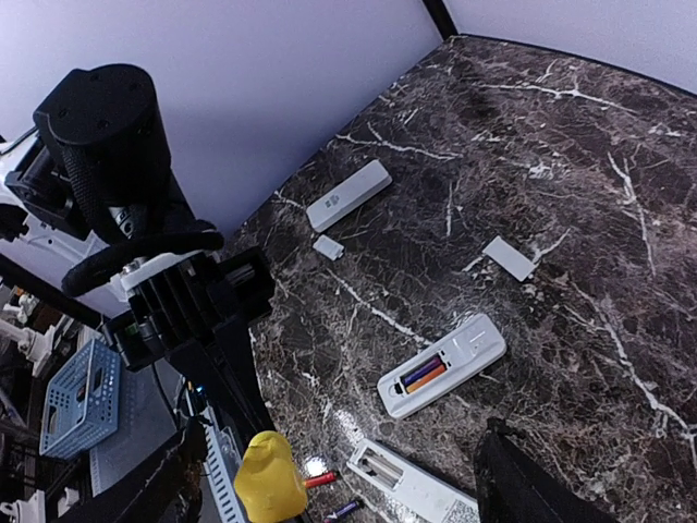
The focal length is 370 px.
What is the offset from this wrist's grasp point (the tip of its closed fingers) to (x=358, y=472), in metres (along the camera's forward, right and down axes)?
(0.225, 0.019, 0.148)

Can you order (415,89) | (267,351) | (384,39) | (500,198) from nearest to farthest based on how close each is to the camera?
(500,198) → (267,351) → (415,89) → (384,39)

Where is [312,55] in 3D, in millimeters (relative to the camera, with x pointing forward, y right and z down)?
(632, -49, -392)

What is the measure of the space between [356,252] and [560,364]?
0.296m

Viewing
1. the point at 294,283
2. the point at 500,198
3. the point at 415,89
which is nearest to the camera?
the point at 500,198

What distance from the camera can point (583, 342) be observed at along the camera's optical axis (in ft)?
0.930

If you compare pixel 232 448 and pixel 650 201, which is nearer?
pixel 650 201

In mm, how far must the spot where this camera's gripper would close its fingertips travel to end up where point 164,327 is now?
117

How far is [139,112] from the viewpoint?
14.7 cm

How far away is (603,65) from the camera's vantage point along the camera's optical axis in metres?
0.412

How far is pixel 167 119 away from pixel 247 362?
554 mm

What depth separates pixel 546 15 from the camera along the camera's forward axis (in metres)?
0.463

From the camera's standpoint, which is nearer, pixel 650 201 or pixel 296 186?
pixel 650 201

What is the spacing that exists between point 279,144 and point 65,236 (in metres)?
0.435

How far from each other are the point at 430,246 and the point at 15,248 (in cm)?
75.7

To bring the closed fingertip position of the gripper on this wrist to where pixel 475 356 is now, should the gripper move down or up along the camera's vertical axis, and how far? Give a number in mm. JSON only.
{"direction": "down", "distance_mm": 35}

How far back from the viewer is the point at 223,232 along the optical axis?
736 mm

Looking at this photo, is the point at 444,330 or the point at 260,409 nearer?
the point at 260,409

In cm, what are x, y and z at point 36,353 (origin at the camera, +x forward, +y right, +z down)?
(99.3, -106.5, 32.2)

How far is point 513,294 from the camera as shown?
34.8 centimetres

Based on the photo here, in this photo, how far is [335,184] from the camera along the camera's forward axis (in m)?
0.608

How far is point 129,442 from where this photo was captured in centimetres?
56.4

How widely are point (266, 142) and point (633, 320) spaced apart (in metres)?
0.648

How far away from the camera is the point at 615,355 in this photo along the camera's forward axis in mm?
259

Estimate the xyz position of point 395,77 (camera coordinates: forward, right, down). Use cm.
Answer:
(73.0, 12.4, -39.6)

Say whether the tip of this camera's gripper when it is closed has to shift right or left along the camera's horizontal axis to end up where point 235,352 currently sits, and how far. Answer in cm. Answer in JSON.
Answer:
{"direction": "left", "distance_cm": 5.3}

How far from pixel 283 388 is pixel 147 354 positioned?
0.301 meters
